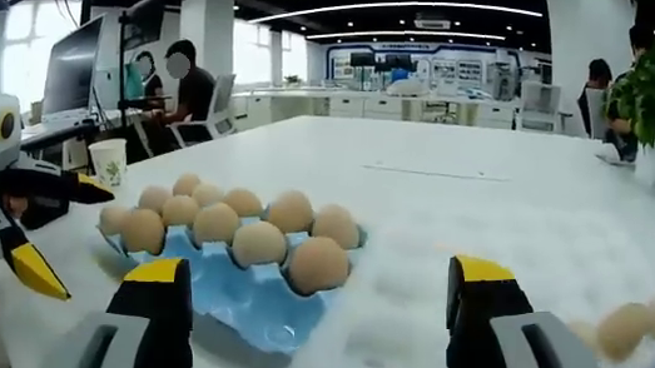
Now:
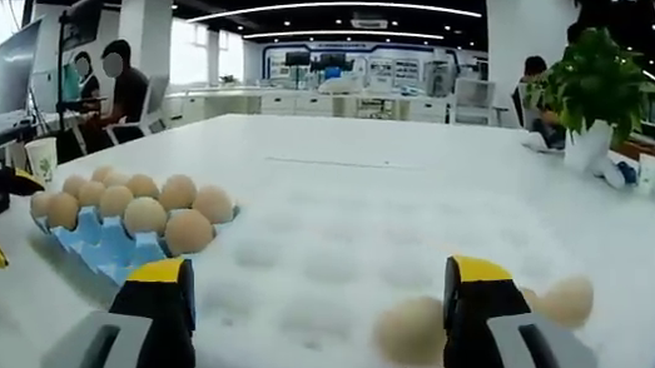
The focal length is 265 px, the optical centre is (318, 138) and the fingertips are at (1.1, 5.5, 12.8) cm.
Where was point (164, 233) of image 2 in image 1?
[285, 262]
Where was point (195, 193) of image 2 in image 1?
[313, 213]
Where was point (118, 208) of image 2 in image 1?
[220, 231]
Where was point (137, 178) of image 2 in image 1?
[235, 192]
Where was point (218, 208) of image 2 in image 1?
[342, 232]
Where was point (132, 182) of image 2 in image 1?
[230, 197]
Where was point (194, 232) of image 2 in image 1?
[323, 261]
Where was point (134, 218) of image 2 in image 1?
[246, 246]
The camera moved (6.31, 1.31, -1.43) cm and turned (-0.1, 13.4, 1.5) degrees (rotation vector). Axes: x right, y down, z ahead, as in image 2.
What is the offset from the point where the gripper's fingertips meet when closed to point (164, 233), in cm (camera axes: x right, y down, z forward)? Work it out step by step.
Match in image 1: (285, 262)
Lens distortion: too large to triangulate
Depth by eye ≈ 17.5 cm
Right of the camera ≈ -12.2 cm
Down from the camera ≈ 7.5 cm
Offset = (right, down, depth) - fingertips = (-12.2, 7.5, 17.5) - (1.1, 5.5, 12.8) = (-13.3, 2.0, 4.7) cm
Would closing now pinch that exact spot? no
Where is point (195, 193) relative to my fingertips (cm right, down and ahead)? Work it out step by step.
Match in image 1: (313, 213)
Lens distortion: too large to triangulate
Depth by eye ≈ 23.5 cm
Right of the camera ≈ -12.0 cm
Down from the camera ≈ 5.3 cm
Offset = (right, down, depth) - fingertips = (-12.0, 5.3, 23.5) - (1.1, 5.5, 12.8) = (-13.1, -0.2, 10.7) cm
Would closing now pinch that exact spot? no
